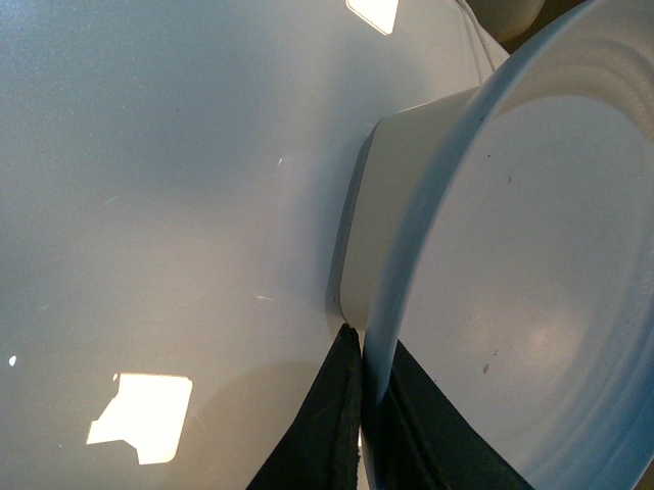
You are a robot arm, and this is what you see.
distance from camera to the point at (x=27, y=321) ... 27.9 centimeters.
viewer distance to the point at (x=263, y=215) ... 38.5 centimeters.
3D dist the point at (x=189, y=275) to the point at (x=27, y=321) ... 11.6 centimeters.
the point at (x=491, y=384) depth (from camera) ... 14.6 centimeters.
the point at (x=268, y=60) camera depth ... 39.0 centimeters.
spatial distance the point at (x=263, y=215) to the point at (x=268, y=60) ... 15.0 centimeters.
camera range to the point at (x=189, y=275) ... 34.6 centimeters.
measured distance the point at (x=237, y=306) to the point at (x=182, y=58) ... 21.9 centimeters.
